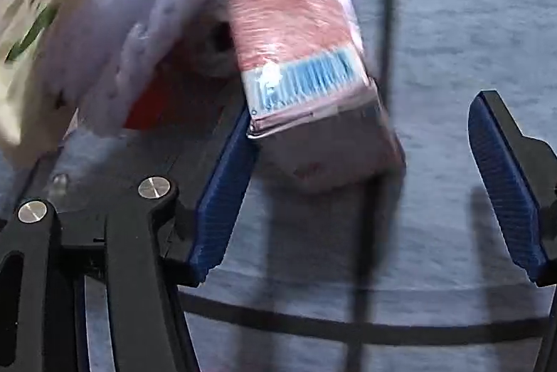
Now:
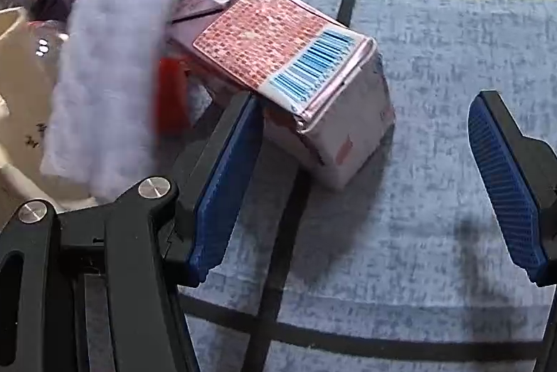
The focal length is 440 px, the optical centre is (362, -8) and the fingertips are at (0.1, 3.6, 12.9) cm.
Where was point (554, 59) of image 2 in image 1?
out of view
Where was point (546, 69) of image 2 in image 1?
out of view
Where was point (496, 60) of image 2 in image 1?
[552, 21]
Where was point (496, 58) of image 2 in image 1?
[551, 19]
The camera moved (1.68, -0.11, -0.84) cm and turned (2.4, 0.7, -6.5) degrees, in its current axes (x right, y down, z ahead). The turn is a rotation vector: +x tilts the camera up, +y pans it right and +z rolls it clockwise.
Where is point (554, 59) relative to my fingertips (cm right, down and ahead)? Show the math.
Same point in image 1: out of view, so can't triangulate
Estimated depth ≈ 16.9 cm
Right of the camera ≈ 8.0 cm
Down from the camera ≈ 2.8 cm
From the fingertips = (right, down, depth) - fingertips = (8.0, 2.8, 16.9) - (0.1, 3.6, 12.9) = (7.9, -0.8, 4.0) cm
Is that point where the fingertips would close? no
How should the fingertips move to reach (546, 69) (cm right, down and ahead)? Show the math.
Same point in image 1: out of view, so can't triangulate
Estimated depth ≈ 16.6 cm
Right of the camera ≈ 7.5 cm
Down from the camera ≈ 3.1 cm
From the fingertips = (right, down, depth) - fingertips = (7.5, 3.1, 16.6) - (0.1, 3.6, 12.9) = (7.4, -0.5, 3.7) cm
Is that point where the fingertips would close? no
